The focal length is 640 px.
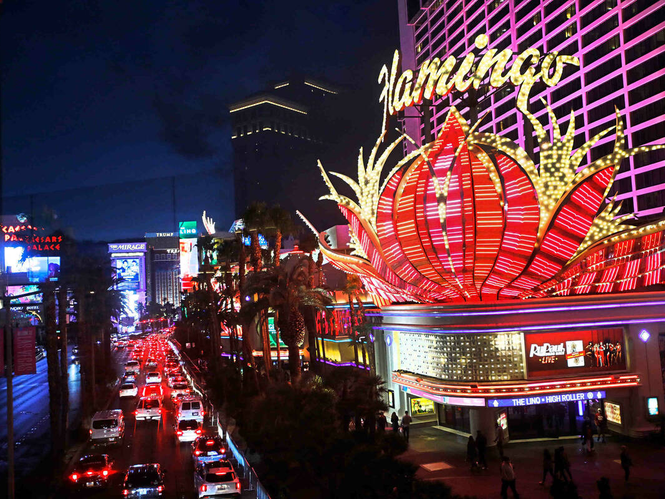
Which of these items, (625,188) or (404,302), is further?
(625,188)

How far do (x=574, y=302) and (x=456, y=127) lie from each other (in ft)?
27.1

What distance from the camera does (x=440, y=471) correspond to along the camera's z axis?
21.7 m

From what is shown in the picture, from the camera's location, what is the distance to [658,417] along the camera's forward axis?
24.2 metres

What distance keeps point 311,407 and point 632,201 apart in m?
63.8

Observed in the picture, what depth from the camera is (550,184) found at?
76.4 feet

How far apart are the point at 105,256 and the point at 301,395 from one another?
1716 inches

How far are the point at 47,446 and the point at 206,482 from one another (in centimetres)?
1519

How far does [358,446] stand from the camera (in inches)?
600

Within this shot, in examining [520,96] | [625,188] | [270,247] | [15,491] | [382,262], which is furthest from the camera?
[625,188]

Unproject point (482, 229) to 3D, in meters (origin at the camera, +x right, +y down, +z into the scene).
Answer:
(5.42, -0.73, 23.32)

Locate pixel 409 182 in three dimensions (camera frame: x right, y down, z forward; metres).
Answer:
(2.92, -2.55, 24.55)

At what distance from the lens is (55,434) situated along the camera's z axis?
2649 centimetres

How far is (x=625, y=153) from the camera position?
22.9 meters

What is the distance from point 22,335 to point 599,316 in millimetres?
21113

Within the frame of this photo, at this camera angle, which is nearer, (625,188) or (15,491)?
(15,491)

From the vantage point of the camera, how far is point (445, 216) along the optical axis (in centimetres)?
2274

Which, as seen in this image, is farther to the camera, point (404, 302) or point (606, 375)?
point (404, 302)

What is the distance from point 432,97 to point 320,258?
19.2 metres

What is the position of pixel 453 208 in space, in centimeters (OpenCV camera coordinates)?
(443, -152, 2358)

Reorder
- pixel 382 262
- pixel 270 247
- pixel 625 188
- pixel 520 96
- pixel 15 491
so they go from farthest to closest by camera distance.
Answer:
pixel 625 188
pixel 270 247
pixel 382 262
pixel 520 96
pixel 15 491

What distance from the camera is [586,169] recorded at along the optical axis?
22884 mm

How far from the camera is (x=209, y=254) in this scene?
75352 millimetres
